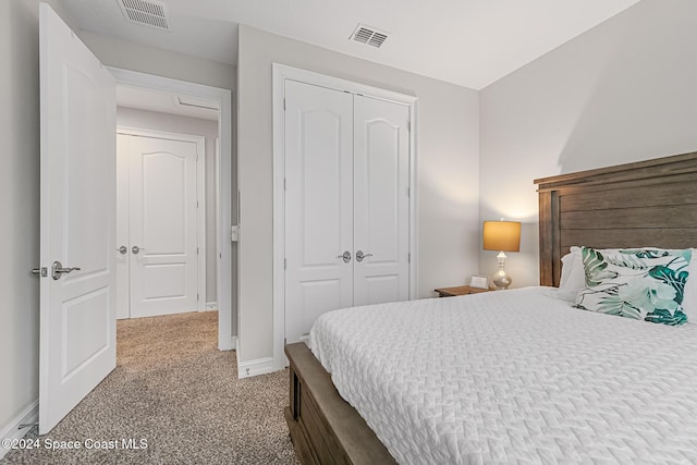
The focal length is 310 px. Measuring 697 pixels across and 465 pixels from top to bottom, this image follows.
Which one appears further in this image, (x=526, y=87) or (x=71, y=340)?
(x=526, y=87)

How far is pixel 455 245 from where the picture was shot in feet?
10.8

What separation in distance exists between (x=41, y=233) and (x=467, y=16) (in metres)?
3.06

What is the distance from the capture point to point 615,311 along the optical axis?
5.13 ft

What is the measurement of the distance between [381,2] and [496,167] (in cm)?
190

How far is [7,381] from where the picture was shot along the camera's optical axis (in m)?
1.57

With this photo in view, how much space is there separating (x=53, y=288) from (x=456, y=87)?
3729 millimetres

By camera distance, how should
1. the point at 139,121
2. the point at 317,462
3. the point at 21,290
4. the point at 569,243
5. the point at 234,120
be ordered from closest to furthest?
the point at 317,462 → the point at 21,290 → the point at 569,243 → the point at 234,120 → the point at 139,121

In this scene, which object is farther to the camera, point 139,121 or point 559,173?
point 139,121

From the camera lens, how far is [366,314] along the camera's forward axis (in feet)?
5.16

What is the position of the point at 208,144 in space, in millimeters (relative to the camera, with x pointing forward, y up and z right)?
(4258, 1224, -1942)

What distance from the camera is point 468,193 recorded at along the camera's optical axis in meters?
3.35

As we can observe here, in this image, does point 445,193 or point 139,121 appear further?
point 139,121

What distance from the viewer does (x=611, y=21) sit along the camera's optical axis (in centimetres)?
224

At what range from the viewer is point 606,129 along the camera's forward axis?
227cm

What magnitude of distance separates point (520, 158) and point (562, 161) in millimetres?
415

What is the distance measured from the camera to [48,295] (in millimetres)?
1642

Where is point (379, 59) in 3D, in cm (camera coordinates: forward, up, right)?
(284, 160, 29)

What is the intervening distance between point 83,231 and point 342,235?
181 cm

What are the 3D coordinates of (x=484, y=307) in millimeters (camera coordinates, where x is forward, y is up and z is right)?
(1721, -421, 760)

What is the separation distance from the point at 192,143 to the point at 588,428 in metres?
4.69

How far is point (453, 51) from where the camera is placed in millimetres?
2719

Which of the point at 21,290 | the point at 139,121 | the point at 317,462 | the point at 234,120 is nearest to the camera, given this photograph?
the point at 317,462
